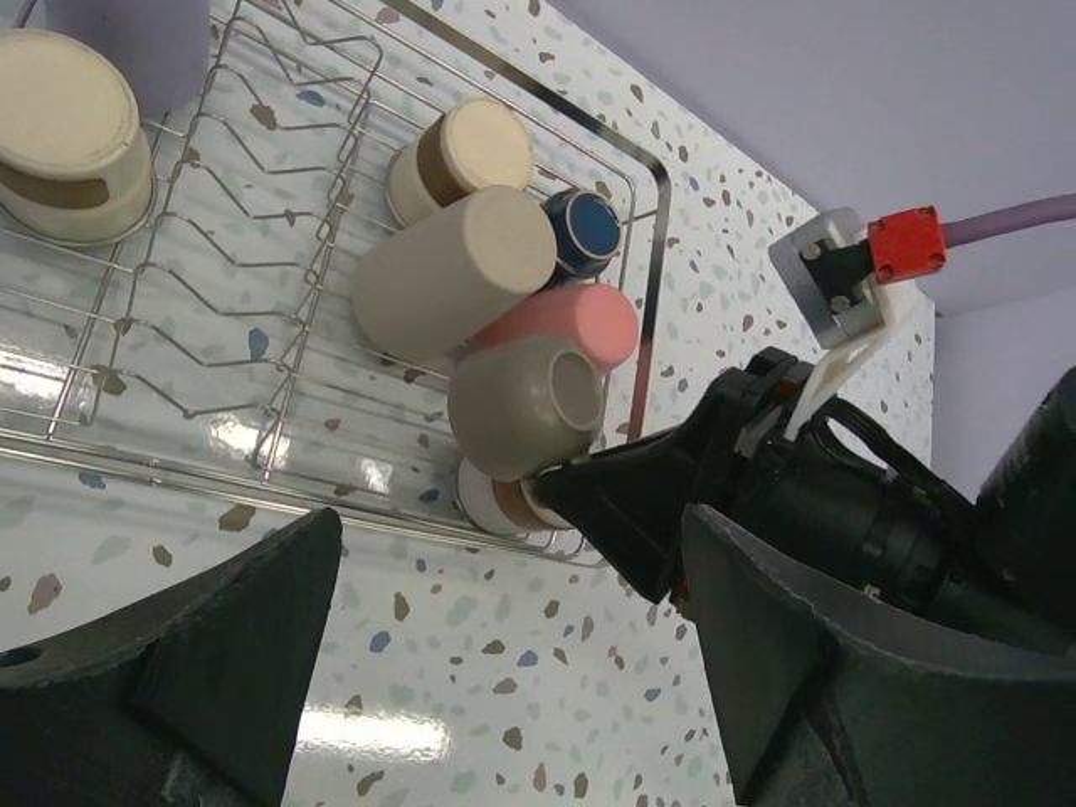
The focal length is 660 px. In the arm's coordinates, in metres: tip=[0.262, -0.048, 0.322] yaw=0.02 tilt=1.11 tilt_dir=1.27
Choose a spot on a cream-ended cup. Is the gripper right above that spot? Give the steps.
Cream-ended cup: pixel (525, 395)
Where the gripper would land: (254, 519)
Gap right in the image ≈ 0.070 m
Gap up in the image ≈ 0.054 m
Image right, in the arm's axes = (cos(yaw), sin(yaw)) = (cos(0.02), sin(0.02)) = (1.000, 0.020)
Image up, in the arm's axes = (-sin(yaw), cos(yaw)) = (-0.020, 1.000)
Move = gap right × image right + gap up × image up = 0.070 × (1.000, 0.020) + 0.054 × (-0.020, 1.000) = (0.069, 0.055) m
Target = tip + move = (0.262, -0.048) + (0.069, 0.055) = (0.331, 0.007) m
Length of the move = √(0.069² + 0.055²) = 0.088 m
Lined up (within 0.02 m)? 0.088 ≥ 0.02, so no
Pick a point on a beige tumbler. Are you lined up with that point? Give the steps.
Beige tumbler: pixel (446, 276)
Where the gripper would land: (254, 519)
Gap right in the image ≈ 0.063 m
Gap up in the image ≈ 0.129 m
Image right, in the arm's axes = (cos(yaw), sin(yaw)) = (cos(0.02), sin(0.02)) = (1.000, 0.020)
Image up, in the arm's axes = (-sin(yaw), cos(yaw)) = (-0.020, 1.000)
Move = gap right × image right + gap up × image up = 0.063 × (1.000, 0.020) + 0.129 × (-0.020, 1.000) = (0.060, 0.130) m
Target = tip + move = (0.262, -0.048) + (0.060, 0.130) = (0.322, 0.082) m
Length of the move = √(0.060² + 0.130²) = 0.143 m
Lined up (within 0.02 m)? 0.143 ≥ 0.02, so no
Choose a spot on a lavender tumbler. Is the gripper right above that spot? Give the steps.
Lavender tumbler: pixel (155, 41)
Where the gripper would land: (254, 519)
Gap right in the image ≈ -0.080 m
Gap up in the image ≈ 0.234 m
Image right, in the arm's axes = (cos(yaw), sin(yaw)) = (cos(0.02), sin(0.02)) = (1.000, 0.020)
Image up, in the arm's axes = (-sin(yaw), cos(yaw)) = (-0.020, 1.000)
Move = gap right × image right + gap up × image up = -0.080 × (1.000, 0.020) + 0.234 × (-0.020, 1.000) = (-0.085, 0.232) m
Target = tip + move = (0.262, -0.048) + (-0.085, 0.232) = (0.177, 0.184) m
Length of the move = √((-0.085)² + 0.232²) = 0.247 m
Lined up (within 0.02 m)? 0.247 ≥ 0.02, so no
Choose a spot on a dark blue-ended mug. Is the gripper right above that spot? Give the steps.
Dark blue-ended mug: pixel (584, 219)
Where the gripper would land: (254, 519)
Gap right in the image ≈ 0.175 m
Gap up in the image ≈ 0.203 m
Image right, in the arm's axes = (cos(yaw), sin(yaw)) = (cos(0.02), sin(0.02)) = (1.000, 0.020)
Image up, in the arm's axes = (-sin(yaw), cos(yaw)) = (-0.020, 1.000)
Move = gap right × image right + gap up × image up = 0.175 × (1.000, 0.020) + 0.203 × (-0.020, 1.000) = (0.171, 0.207) m
Target = tip + move = (0.262, -0.048) + (0.171, 0.207) = (0.433, 0.159) m
Length of the move = √(0.171² + 0.207²) = 0.268 m
Lined up (within 0.02 m)? 0.268 ≥ 0.02, so no
